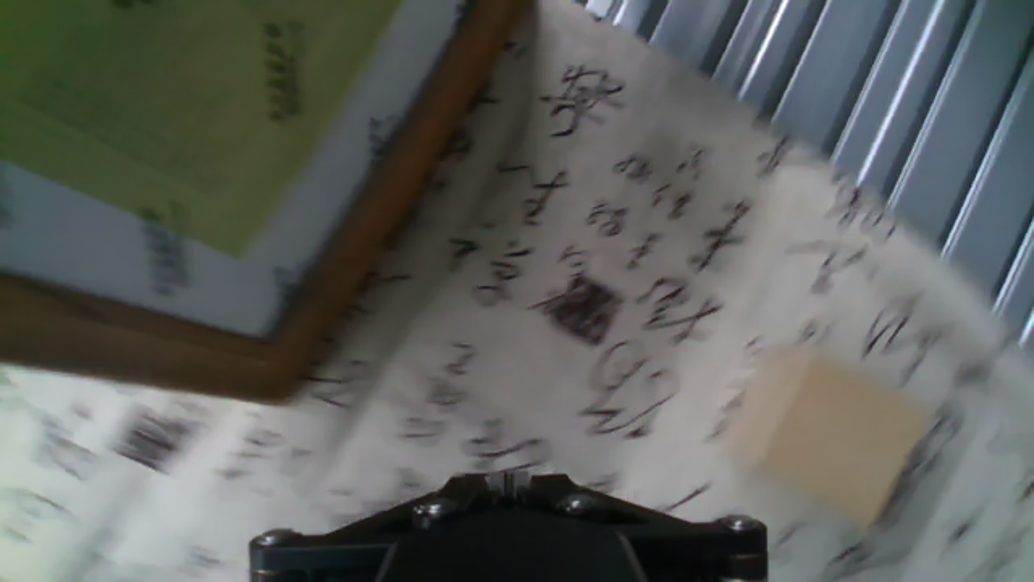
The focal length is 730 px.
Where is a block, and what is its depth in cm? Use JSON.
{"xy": [828, 429], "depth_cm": 33.6}
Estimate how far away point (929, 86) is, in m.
0.410
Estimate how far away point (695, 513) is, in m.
0.388
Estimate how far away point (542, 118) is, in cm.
39.8
